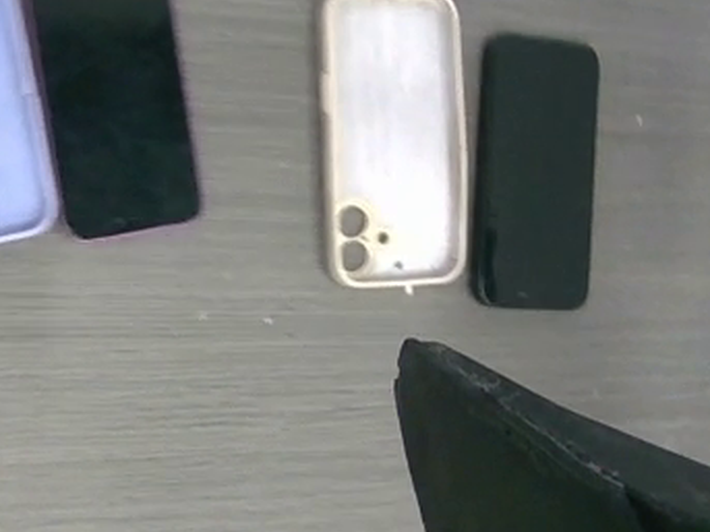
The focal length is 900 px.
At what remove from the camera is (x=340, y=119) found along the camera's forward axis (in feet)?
1.531

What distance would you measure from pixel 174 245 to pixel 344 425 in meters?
0.132

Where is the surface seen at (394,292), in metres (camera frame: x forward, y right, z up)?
(0.488, 0.018, -0.014)

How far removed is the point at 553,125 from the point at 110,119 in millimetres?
248

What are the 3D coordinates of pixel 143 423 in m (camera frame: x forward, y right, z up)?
(0.427, -0.102, -0.077)

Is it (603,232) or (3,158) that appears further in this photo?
(603,232)

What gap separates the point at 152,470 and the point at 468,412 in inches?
13.24

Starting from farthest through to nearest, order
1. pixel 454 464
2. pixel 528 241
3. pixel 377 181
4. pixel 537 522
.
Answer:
pixel 528 241
pixel 377 181
pixel 454 464
pixel 537 522

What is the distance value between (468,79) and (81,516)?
0.304 m

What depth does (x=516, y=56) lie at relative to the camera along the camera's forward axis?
510 millimetres

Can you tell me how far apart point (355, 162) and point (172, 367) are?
14.1 centimetres

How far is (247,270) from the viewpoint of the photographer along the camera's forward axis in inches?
17.65

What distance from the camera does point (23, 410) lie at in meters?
0.399

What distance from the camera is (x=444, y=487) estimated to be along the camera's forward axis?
13.3cm

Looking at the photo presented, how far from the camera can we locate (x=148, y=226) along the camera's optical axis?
413 mm

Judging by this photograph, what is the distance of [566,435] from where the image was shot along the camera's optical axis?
4.24 inches

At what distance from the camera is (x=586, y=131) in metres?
0.534

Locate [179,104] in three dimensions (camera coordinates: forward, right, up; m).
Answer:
(0.420, -0.084, 0.077)

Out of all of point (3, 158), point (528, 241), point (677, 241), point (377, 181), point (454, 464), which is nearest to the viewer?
point (454, 464)

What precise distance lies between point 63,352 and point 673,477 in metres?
0.352

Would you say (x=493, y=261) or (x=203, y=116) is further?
(x=493, y=261)

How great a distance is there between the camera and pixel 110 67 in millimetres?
404
